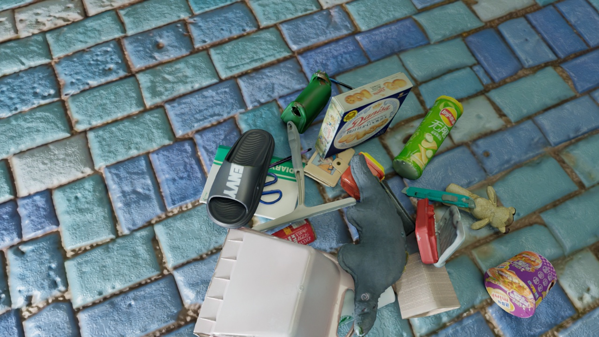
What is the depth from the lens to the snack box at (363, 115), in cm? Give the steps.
Opposite edges: (320, 156), (407, 77)
True span across the line of sight: about 25.5 cm
Span in the image = sqrt((407 - 320)^2 + (156 - 77)^2) = 118 px
Focal length: about 430 px
Depth = focal length * true span / span in the image = 430 * 25.5 / 118 = 92.9 cm
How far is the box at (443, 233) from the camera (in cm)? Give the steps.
Opposite edges: (427, 198), (427, 264)
True span across the line of sight: about 13.0 cm
Span in the image = 264 - 198 = 66 px
Depth = focal length * true span / span in the image = 430 * 13.0 / 66 = 84.7 cm
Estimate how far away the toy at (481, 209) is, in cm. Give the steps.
Opposite edges: (447, 186), (508, 230)
True span across the line of sight: about 16.7 cm
Span in the image = sqrt((508 - 447)^2 + (230 - 186)^2) = 75 px
Depth = focal length * true span / span in the image = 430 * 16.7 / 75 = 95.7 cm
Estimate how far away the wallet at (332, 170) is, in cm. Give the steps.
Opposite edges: (352, 148), (326, 186)
True span across the line of sight: about 10.5 cm
Span in the image = sqrt((352 - 326)^2 + (186 - 148)^2) = 46 px
Depth = focal length * true span / span in the image = 430 * 10.5 / 46 = 98.2 cm
